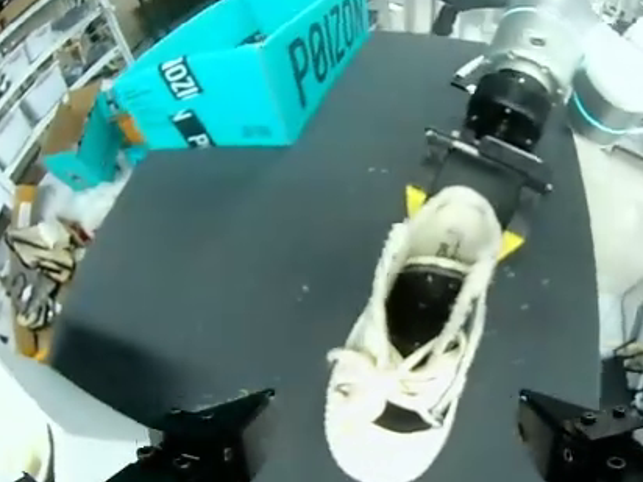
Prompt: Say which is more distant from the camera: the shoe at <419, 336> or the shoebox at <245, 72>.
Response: The shoebox

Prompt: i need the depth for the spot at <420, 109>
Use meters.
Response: About 0.432 meters

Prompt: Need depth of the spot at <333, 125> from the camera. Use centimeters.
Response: About 44.2 centimeters

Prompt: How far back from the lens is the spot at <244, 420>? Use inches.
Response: About 3.3 inches

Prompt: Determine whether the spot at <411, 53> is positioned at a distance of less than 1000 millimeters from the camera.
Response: Yes

